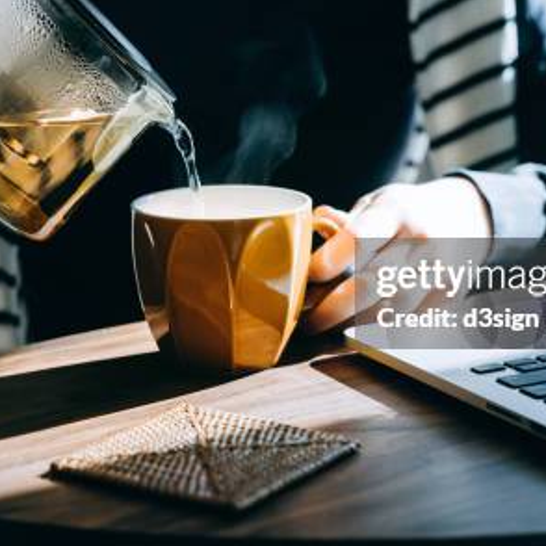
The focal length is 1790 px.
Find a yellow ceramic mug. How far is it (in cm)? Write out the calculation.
Pixel: (223, 272)
Edges: (188, 363), (257, 186)
Size in the image = √((257 − 188)² + (363 − 186)²) = 190 px
Real size ≈ 10.1 cm
Depth = focal length × real size / size in the image = 1790 × 10.1 / 190 = 95.2 cm
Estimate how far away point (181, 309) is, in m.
0.96
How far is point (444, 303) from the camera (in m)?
1.05
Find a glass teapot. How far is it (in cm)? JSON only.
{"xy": [26, 93], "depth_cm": 92.7}
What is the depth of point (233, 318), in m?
0.95
